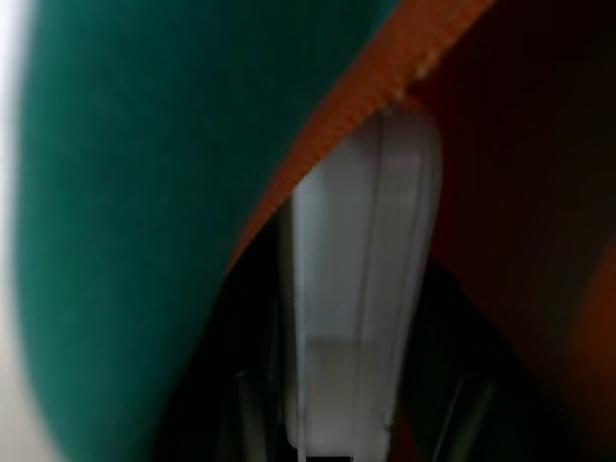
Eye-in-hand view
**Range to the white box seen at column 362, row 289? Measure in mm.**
About 61 millimetres from the camera.

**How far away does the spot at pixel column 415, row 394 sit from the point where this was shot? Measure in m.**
Maybe 0.067 metres.

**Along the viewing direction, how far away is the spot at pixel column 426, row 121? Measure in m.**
Depth: 0.055 metres.

